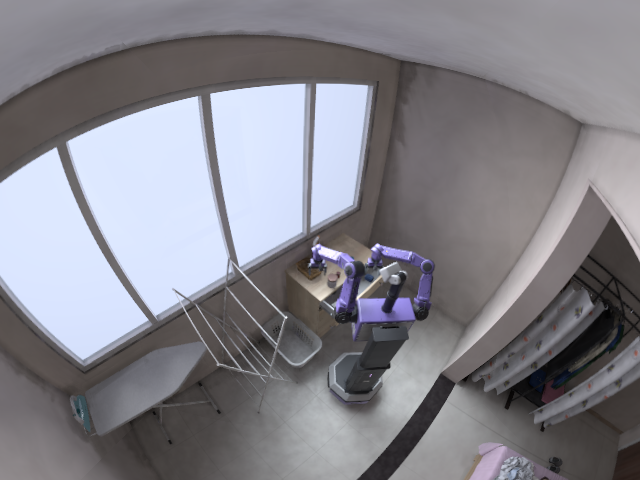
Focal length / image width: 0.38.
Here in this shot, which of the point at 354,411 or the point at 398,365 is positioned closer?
the point at 354,411

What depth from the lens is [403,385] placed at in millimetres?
2038

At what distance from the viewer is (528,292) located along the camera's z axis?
3.848ft

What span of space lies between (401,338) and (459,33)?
4.490 feet

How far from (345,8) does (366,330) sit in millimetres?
1461

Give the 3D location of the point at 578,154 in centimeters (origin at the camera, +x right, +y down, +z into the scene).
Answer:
(182.3, -60.3, 92.1)

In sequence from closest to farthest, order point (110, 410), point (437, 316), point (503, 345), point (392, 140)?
1. point (110, 410)
2. point (503, 345)
3. point (392, 140)
4. point (437, 316)

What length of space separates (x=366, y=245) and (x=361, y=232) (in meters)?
0.382

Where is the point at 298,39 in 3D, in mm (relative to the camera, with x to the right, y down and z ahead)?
(-124, -1152, 1054)

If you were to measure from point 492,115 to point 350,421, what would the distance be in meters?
2.932

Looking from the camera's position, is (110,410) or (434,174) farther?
(434,174)

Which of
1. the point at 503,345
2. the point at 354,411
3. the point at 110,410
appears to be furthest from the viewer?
the point at 354,411

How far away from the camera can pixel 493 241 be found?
6.317 ft

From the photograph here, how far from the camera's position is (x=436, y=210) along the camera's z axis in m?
2.281

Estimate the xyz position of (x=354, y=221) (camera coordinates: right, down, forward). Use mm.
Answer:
(376, -202, 2617)

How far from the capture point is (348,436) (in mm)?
1652

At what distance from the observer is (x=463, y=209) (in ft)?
6.725

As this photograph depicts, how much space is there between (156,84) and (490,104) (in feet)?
7.403

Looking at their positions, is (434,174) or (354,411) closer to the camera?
(354,411)

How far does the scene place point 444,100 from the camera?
1698 mm

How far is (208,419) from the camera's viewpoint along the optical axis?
5.413 feet

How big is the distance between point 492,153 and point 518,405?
108.53 inches

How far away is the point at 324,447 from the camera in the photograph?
1567 mm
